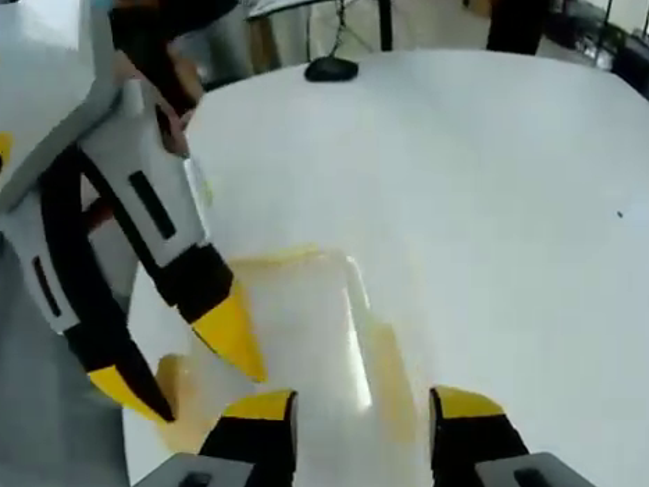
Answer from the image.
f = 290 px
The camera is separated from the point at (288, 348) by 22.4 centimetres.
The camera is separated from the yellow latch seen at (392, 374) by 19.7 centimetres.
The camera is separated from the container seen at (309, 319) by 23.5 centimetres.
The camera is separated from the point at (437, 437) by 7.2 centimetres.
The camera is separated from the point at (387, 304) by 23.0 centimetres.
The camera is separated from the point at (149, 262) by 9.3 centimetres.
